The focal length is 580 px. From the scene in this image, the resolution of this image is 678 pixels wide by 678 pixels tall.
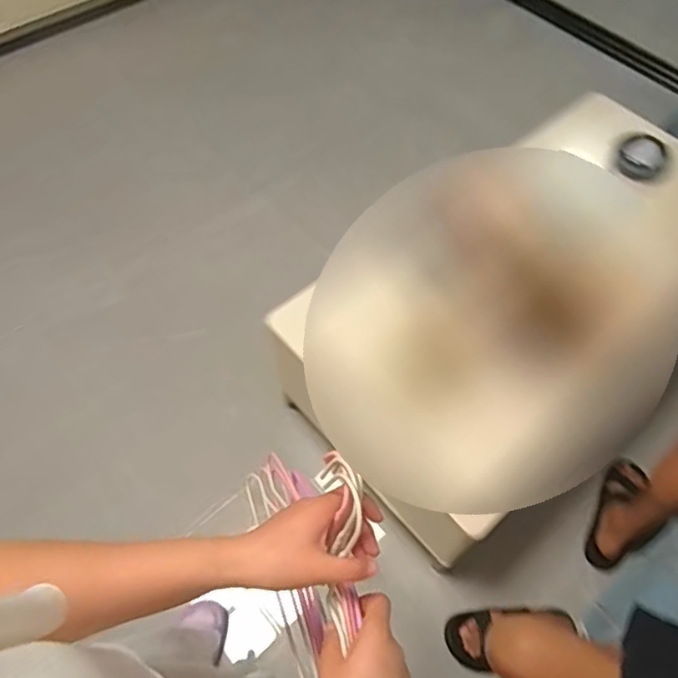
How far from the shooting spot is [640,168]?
1.521m

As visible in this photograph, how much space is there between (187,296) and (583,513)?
139.1 centimetres

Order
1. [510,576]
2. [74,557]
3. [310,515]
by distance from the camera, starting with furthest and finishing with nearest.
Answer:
1. [510,576]
2. [310,515]
3. [74,557]

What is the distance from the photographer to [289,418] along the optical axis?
5.173 ft

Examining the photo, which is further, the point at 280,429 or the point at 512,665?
the point at 280,429

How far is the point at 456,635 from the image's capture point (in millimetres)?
1333

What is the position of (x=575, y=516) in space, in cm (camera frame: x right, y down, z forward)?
(59.5, 44.5, 144.9)

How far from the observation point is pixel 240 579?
45.2 cm

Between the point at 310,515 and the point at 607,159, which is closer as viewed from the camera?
the point at 310,515

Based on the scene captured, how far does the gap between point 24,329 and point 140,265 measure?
0.423 m

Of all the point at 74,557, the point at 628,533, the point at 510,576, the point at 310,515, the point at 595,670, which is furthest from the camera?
the point at 510,576

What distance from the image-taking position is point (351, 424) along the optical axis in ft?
5.079

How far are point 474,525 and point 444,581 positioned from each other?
1.669 ft

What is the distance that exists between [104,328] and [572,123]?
5.194ft

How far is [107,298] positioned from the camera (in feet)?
6.442

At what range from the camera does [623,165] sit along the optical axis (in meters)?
1.555

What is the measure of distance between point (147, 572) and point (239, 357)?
47.40 inches

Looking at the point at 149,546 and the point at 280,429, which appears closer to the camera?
the point at 149,546

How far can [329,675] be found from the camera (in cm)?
44.4

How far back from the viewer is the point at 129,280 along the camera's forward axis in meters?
2.009

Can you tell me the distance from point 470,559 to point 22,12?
2.618 meters

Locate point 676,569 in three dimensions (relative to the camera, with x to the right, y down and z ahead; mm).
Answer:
(594, 406, 1008)

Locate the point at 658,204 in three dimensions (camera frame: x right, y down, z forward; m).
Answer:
(0.864, -0.365, 1.524)
